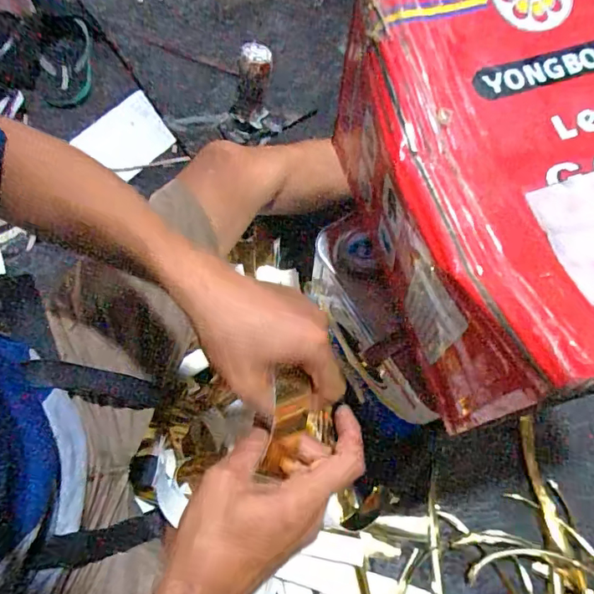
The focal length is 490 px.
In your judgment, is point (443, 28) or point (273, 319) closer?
point (273, 319)

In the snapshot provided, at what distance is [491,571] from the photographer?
630 mm

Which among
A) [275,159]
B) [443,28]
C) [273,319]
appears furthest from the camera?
[275,159]

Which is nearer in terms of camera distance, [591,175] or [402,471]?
[591,175]

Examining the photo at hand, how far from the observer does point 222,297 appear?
0.323m

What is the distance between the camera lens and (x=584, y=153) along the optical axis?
33.8 cm

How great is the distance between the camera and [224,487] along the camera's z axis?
30.6 cm

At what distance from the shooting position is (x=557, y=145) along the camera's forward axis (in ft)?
1.121

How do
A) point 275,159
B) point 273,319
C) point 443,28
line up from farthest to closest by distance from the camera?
point 275,159 → point 443,28 → point 273,319

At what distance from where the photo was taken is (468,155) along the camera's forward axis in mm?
343

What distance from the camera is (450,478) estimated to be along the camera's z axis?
2.209 ft

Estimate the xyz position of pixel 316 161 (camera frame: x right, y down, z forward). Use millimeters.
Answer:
(26, -179, 652)

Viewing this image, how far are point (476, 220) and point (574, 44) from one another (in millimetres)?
167

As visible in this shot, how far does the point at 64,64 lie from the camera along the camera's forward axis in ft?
2.908

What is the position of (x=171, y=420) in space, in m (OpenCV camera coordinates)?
(-0.167, 0.164, 0.653)

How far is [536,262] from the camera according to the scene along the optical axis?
1.002 ft

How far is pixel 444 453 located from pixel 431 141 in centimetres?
47.9

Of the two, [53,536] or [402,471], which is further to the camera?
[402,471]

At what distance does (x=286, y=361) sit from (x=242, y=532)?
0.346 feet

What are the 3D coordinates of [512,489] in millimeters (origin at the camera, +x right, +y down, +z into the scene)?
(288, 258, 657)

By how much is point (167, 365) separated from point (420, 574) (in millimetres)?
431

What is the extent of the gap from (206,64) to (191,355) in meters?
0.569

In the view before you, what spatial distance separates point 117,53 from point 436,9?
749 mm
